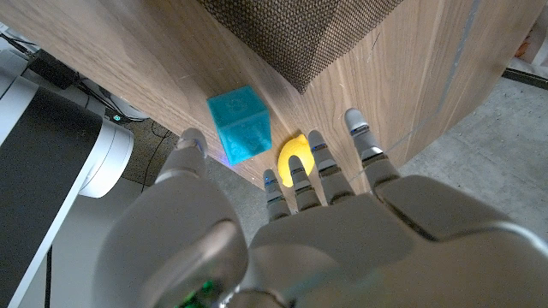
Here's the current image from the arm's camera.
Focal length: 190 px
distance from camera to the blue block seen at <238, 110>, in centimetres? about 20.2 cm
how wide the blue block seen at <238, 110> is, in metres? about 0.056 m
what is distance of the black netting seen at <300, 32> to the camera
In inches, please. about 8.5 in
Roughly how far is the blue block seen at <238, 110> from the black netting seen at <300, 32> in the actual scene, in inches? about 4.3 in
